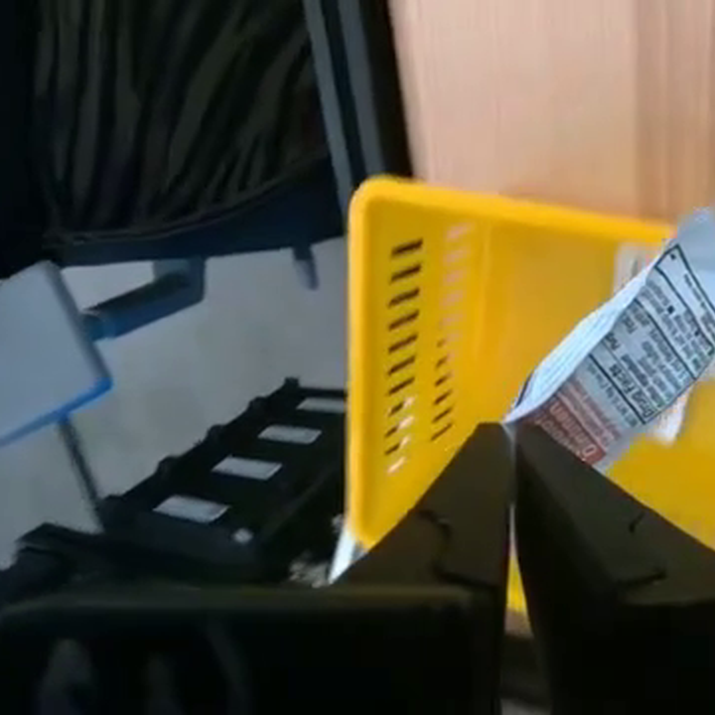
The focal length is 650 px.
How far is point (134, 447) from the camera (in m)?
1.565
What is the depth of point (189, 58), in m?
0.441
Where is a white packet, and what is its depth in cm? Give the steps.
Pixel: (638, 350)
Edges: (601, 308), (683, 391)
Apparent span = sqrt((683 - 601)^2 + (391 - 308)^2) = 117 px
Actual span ≈ 2.0 cm
Distance from the camera = focal length * actual span / apparent span = 650 * 2.0 / 117 = 11.1 cm
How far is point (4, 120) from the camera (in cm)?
48.0
